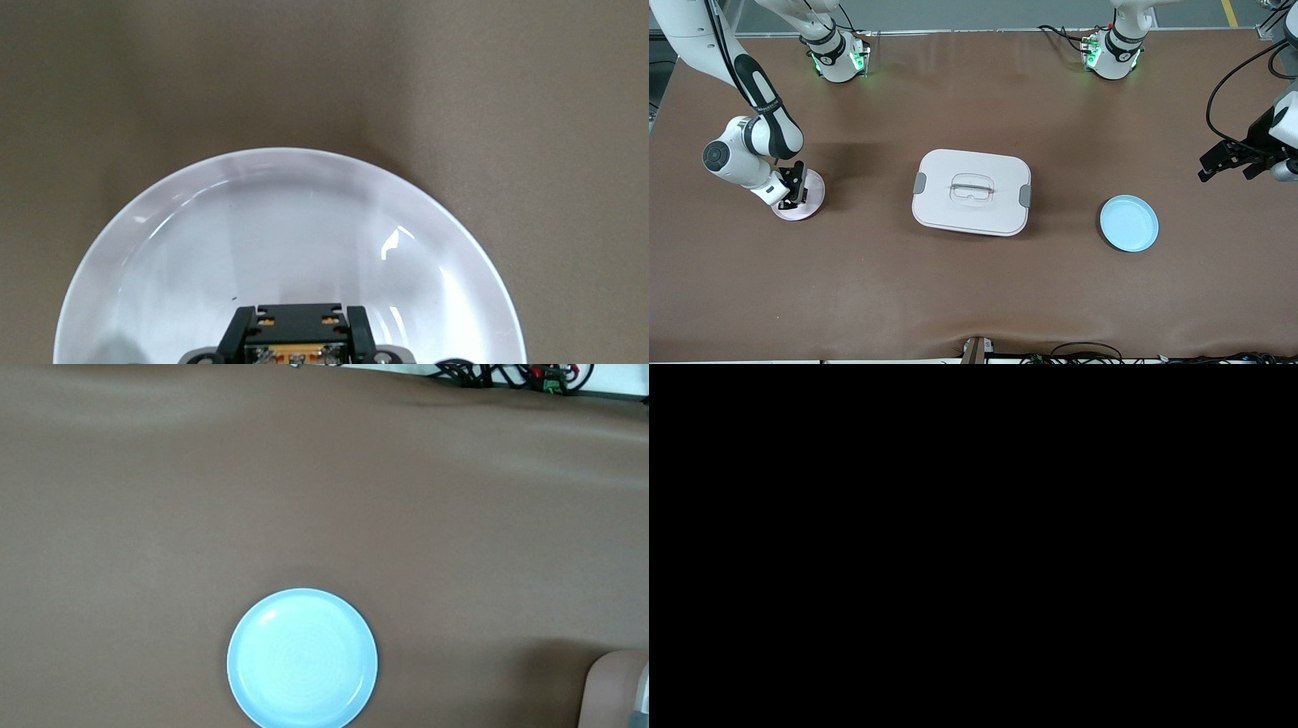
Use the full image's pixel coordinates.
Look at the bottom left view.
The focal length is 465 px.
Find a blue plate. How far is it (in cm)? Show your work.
Position in the image: (303, 664)
Edge pixels: (227, 664), (378, 664)
Span in the image = 378 − 227 = 151 px
Actual span ≈ 18.7 cm
Depth = focal length × actual span ÷ span in the image = 465 × 18.7 ÷ 151 = 57.6 cm
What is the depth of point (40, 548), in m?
0.587
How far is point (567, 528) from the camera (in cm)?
60.9
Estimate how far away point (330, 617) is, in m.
0.587
